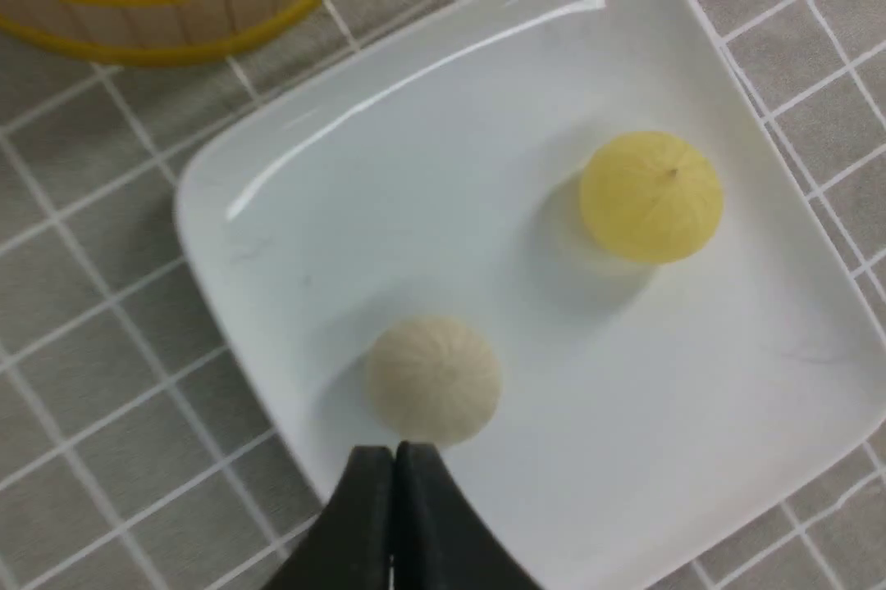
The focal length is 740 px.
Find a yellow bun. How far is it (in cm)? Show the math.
Pixel: (650, 196)
Edge pixels: (650, 131), (650, 264)
Apparent span = 264 − 131 = 133 px
Actual span ≈ 5.4 cm
Distance from the camera = focal length × actual span / apparent span = 740 × 5.4 / 133 = 30.0 cm
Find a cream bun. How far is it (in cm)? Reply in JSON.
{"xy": [434, 378], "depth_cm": 27.8}
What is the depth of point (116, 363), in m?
0.301
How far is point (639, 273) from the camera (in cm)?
32.3
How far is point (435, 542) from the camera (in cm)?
8.5
